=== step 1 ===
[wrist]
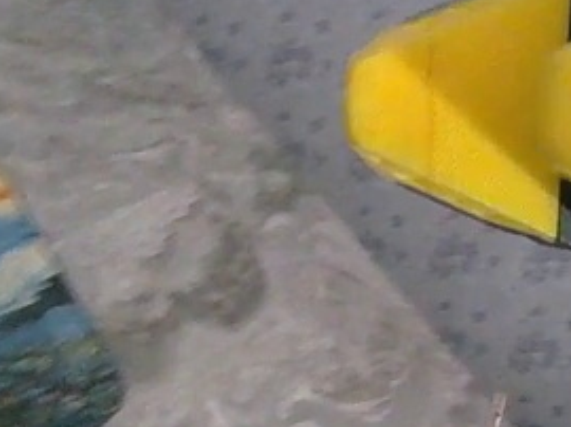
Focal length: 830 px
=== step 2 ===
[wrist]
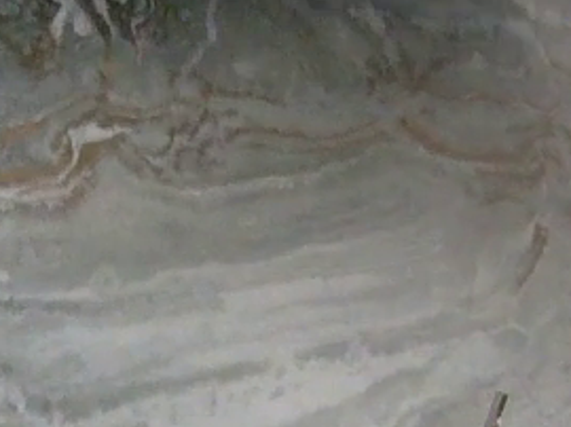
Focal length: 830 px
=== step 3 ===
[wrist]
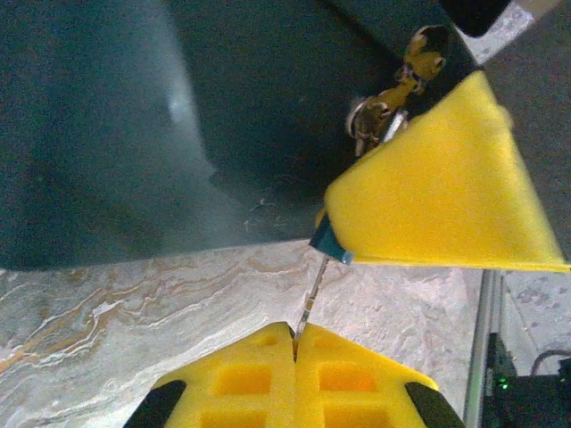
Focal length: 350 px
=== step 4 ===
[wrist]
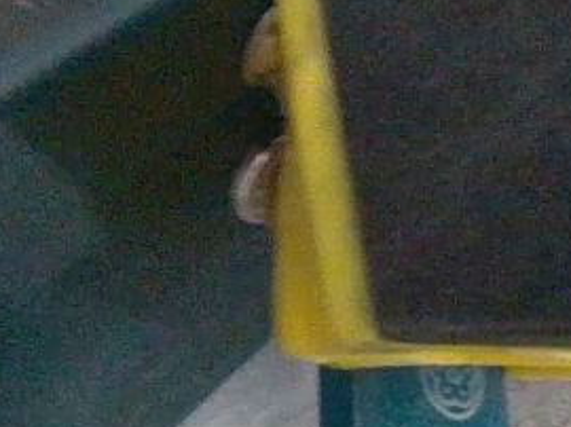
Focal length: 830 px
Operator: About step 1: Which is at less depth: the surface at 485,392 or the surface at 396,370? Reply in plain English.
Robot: The surface at 396,370 is closer.
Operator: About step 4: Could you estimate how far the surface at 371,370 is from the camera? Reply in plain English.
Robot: Roughly 7.2 cm.
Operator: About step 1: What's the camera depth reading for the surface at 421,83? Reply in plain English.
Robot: The camera is 16.2 cm from the surface at 421,83.
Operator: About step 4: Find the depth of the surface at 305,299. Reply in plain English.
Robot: 6.1 cm or so.
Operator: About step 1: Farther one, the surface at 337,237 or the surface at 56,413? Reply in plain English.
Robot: The farther one is the surface at 337,237.
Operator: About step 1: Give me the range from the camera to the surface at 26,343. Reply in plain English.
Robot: About 31.8 cm from the camera.
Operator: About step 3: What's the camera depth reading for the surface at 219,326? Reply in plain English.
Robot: Approximately 16.3 cm.
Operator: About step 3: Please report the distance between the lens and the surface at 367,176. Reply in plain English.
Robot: About 7.0 cm from the camera.
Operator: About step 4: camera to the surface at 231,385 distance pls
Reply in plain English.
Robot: I'd estimate 12.6 cm.
